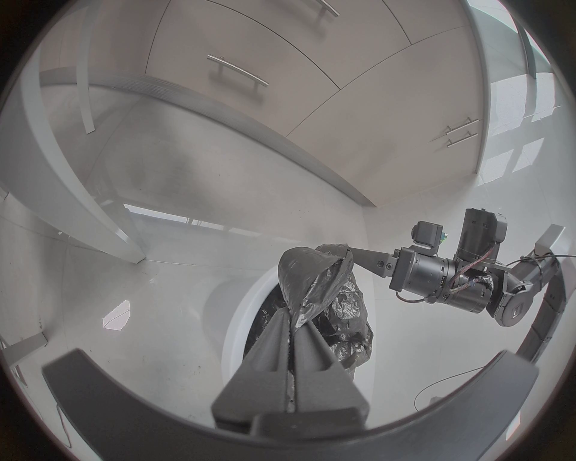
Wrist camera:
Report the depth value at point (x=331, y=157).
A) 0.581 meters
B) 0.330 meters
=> A
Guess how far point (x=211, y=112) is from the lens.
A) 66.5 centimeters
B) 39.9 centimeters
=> B
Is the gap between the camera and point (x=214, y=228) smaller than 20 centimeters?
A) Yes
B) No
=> B
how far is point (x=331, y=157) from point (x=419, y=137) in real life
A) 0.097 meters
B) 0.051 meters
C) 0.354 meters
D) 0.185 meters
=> C
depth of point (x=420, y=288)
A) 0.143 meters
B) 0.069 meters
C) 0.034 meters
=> A
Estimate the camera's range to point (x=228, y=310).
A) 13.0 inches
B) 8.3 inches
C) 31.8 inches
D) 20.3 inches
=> A
